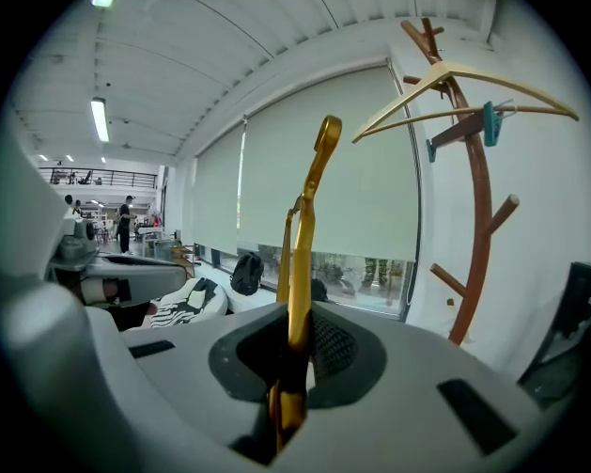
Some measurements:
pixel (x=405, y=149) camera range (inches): 27.4
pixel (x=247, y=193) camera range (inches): 60.8
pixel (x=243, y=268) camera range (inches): 60.2
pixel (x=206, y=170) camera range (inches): 86.5
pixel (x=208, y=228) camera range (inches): 85.4
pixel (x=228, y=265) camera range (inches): 85.6
